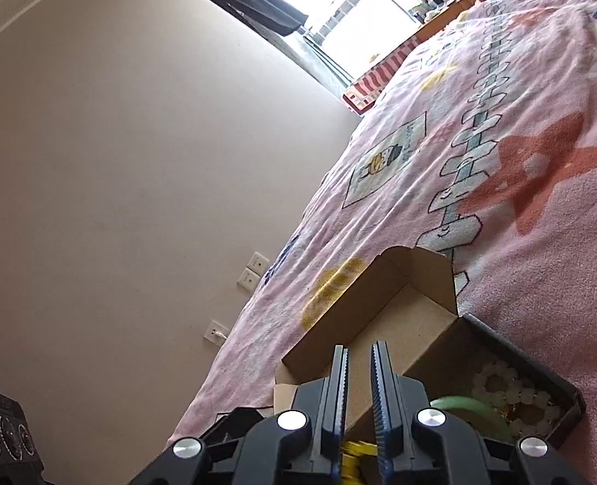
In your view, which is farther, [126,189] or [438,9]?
[438,9]

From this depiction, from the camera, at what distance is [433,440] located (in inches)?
2.65

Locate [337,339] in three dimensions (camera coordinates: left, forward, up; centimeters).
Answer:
(-3.6, 30.9, -9.2)

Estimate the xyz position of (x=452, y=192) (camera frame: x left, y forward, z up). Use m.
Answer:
(-0.170, 0.346, 0.059)

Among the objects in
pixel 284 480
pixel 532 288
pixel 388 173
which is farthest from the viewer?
pixel 388 173

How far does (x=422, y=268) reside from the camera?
260 mm

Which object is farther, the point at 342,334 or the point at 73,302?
the point at 73,302

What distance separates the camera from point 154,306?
1.38 m

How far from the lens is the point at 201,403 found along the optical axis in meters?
0.54

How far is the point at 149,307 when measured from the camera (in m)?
1.36

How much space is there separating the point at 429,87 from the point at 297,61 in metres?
2.31

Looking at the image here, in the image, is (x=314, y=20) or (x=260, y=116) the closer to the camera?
(x=260, y=116)

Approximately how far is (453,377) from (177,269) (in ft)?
4.63

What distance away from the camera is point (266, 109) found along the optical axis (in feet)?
5.87

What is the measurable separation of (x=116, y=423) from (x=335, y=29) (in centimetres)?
317.1

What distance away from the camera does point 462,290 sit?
0.26m

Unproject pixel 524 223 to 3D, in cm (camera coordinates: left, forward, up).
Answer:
(-18.9, 23.8, 2.0)

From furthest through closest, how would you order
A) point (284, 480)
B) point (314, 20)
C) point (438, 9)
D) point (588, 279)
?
point (314, 20)
point (438, 9)
point (588, 279)
point (284, 480)

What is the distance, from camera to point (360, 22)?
236.5 cm

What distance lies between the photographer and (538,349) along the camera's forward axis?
0.17m

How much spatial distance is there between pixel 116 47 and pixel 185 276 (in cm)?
133.8

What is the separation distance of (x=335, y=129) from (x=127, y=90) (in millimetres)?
1247

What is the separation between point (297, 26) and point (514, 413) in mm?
2628
